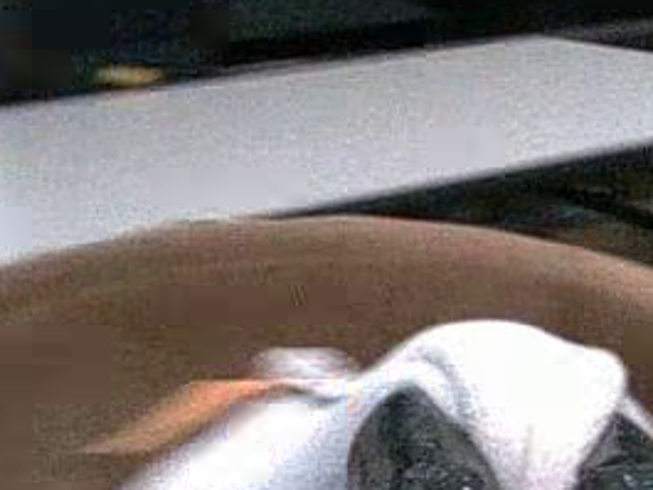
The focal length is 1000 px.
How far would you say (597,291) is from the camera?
0.72 metres

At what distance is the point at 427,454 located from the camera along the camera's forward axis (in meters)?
0.08

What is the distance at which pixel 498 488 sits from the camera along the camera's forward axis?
76 mm

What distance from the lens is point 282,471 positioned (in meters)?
0.11

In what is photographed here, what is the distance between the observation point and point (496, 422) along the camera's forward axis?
83mm
